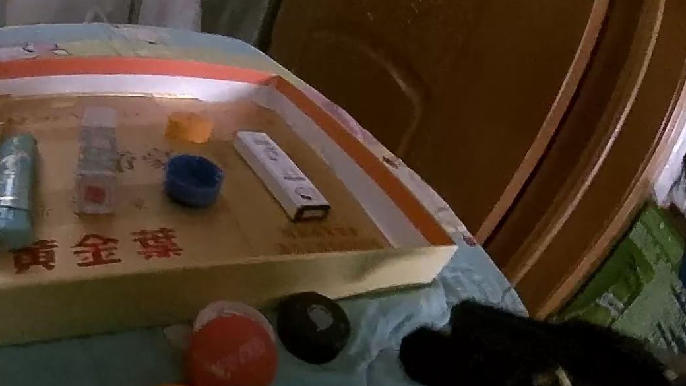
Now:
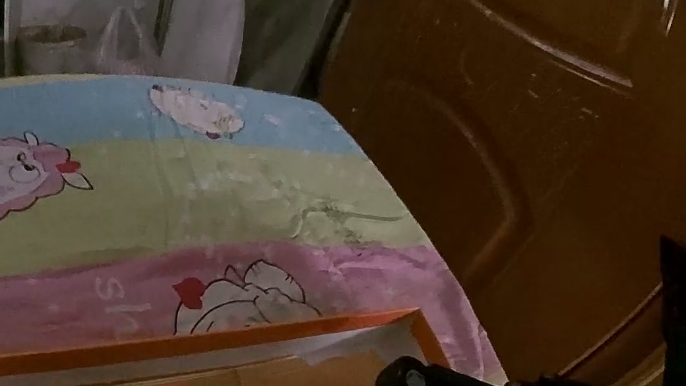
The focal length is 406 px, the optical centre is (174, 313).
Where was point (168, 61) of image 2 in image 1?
hidden
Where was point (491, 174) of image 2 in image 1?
[396, 78]
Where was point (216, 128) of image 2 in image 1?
[153, 37]
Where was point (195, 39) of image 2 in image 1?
hidden
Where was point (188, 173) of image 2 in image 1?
[130, 48]
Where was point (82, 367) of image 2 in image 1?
[57, 72]
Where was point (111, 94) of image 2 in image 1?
[82, 26]
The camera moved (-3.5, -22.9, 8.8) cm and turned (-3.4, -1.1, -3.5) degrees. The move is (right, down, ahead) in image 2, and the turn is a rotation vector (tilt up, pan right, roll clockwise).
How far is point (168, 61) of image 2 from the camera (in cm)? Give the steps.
Same point in image 1: hidden, so can't triangulate
Depth ≈ 114.4 cm
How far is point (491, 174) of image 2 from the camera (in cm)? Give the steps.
Same point in image 1: (396, 78)
Lens distortion: too large to triangulate
Depth ≈ 45.2 cm
